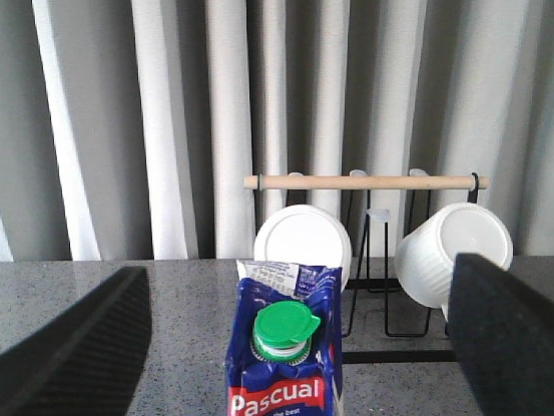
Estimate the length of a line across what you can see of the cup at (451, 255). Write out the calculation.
Physical size ~ 11.8 cm
Edge pixels: (406, 293), (497, 219)
Size in pixels = sqrt((497 - 406)**2 + (293 - 219)**2) = 117 px
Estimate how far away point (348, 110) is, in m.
0.638
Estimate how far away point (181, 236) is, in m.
0.663
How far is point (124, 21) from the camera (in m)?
0.598
